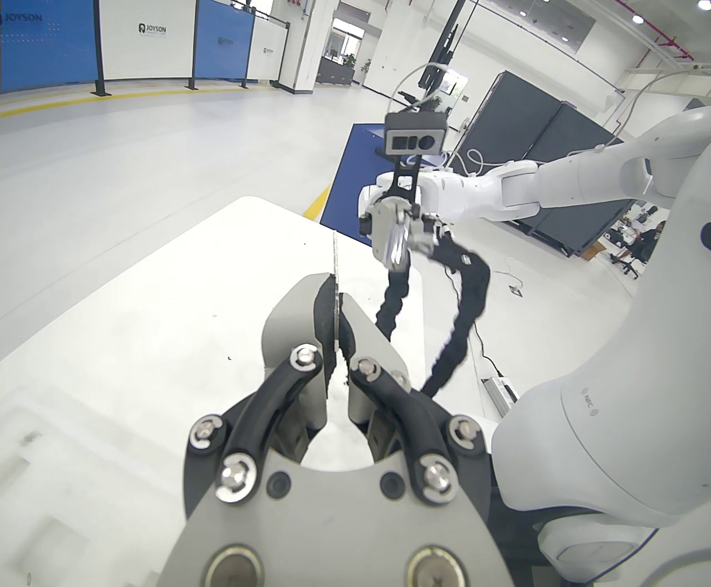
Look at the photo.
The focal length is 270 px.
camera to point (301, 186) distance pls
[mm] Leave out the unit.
2423
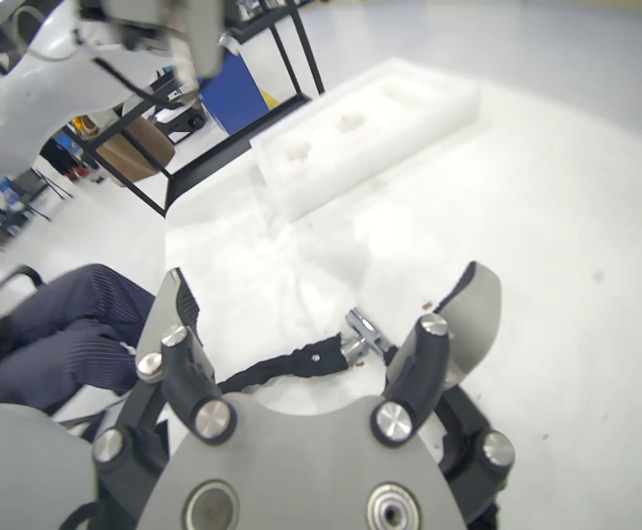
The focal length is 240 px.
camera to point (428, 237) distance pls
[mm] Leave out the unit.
248
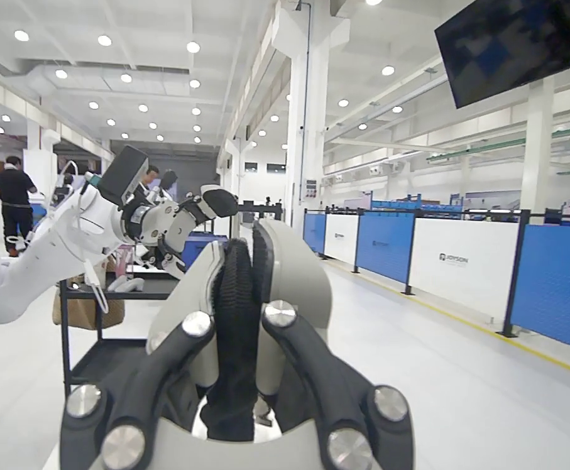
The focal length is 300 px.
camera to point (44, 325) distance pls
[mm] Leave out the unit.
1789
